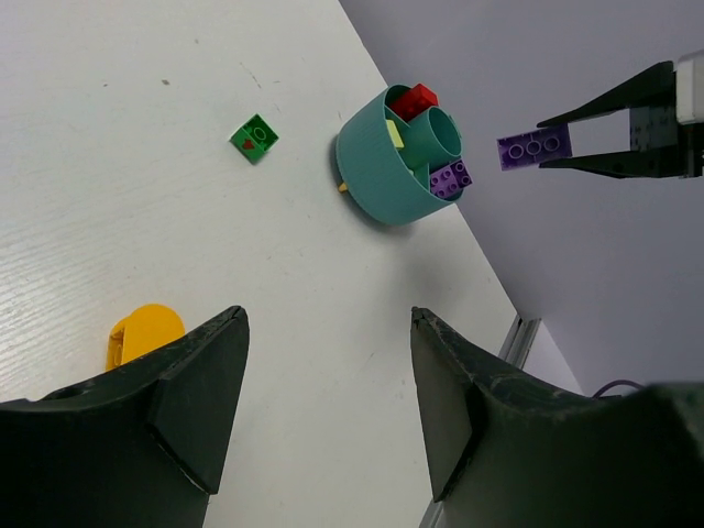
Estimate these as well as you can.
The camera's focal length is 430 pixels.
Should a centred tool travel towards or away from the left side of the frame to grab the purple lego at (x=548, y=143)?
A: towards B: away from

B: away from

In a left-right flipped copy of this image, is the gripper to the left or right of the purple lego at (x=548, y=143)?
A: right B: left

A: right

